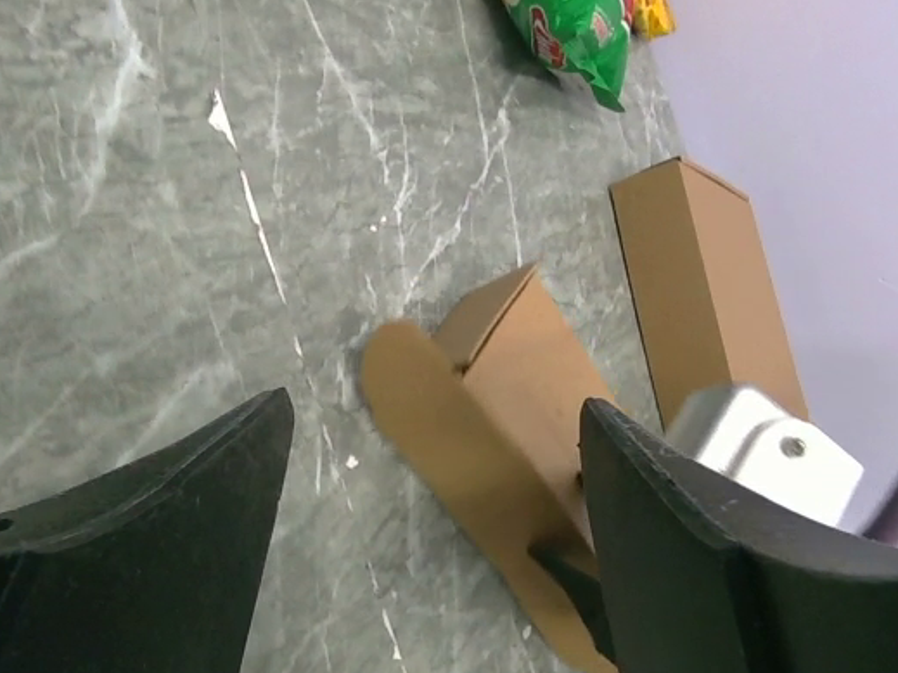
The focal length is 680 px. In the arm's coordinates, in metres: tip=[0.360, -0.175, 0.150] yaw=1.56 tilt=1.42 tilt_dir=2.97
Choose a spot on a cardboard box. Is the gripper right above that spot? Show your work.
Cardboard box: pixel (694, 256)
Where the gripper would land: (157, 499)
Offset right in the image ≈ 0.347 m
Offset up in the image ≈ 0.239 m
Image right, in the arm's axes = (cos(yaw), sin(yaw)) = (cos(1.56), sin(1.56)) = (0.011, 1.000)
Image up, in the arm's axes = (-sin(yaw), cos(yaw)) = (-1.000, 0.011)
Move = offset right × image right + offset up × image up = 0.347 × (0.011, 1.000) + 0.239 × (-1.000, 0.011) = (-0.235, 0.350) m
New position = tip + move = (0.360, -0.175) + (-0.235, 0.350) = (0.125, 0.175) m
Length of the move = √((-0.235)² + 0.350²) = 0.422 m
Lined up (within 0.02 m)? 0.422 ≥ 0.02, so no
